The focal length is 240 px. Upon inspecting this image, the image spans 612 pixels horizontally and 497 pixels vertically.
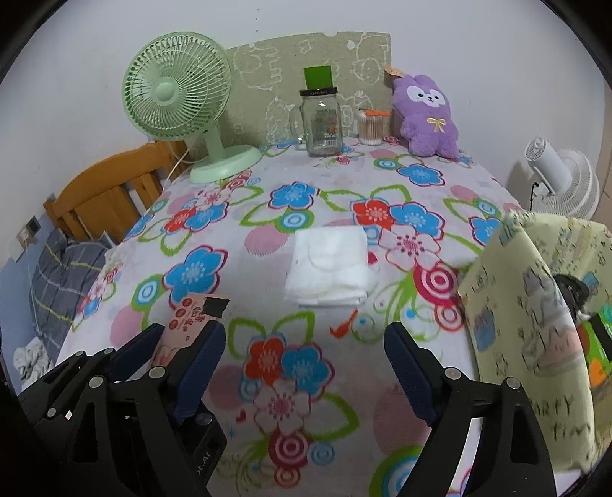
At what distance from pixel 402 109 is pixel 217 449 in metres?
0.56

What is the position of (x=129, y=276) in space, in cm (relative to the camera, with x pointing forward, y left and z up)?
(26.4, 24.5, -2.0)

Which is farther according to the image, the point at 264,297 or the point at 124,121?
the point at 124,121

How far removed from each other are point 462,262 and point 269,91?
53.6 centimetres

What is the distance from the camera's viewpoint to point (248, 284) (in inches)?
8.90

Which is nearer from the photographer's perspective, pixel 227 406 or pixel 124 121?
pixel 227 406

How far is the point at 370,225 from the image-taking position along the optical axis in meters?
0.26

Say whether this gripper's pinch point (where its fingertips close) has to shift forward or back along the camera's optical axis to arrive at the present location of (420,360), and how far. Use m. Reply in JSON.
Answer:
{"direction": "back", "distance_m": 0.051}

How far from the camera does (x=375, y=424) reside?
0.12m

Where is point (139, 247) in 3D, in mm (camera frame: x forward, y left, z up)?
(311, 264, 24)

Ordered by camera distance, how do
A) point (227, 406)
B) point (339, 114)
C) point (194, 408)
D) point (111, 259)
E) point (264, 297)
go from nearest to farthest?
point (194, 408) < point (227, 406) < point (264, 297) < point (111, 259) < point (339, 114)

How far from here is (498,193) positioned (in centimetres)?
28.7

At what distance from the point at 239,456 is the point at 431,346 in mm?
162

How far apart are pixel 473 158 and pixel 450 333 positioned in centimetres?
45.8

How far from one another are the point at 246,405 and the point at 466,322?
0.610 ft

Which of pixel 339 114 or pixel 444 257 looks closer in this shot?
pixel 444 257

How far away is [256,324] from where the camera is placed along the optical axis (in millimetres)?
193

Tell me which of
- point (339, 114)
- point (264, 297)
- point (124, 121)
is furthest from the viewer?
point (124, 121)

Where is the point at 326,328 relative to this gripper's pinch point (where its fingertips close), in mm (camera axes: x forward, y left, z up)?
(53, -16, -16)

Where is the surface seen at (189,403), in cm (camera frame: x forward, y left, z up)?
(6.8, 4.2, -5.2)

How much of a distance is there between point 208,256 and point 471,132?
70.2 centimetres

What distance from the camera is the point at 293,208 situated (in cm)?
30.8

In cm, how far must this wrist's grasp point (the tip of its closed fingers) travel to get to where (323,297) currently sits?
5.6

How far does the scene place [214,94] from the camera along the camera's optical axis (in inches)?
11.59

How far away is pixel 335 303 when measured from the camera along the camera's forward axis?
0.19 m

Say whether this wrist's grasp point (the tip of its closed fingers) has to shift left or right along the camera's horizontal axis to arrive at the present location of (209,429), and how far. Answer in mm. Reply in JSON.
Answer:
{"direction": "left", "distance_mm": 36}

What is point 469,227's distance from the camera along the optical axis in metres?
0.24
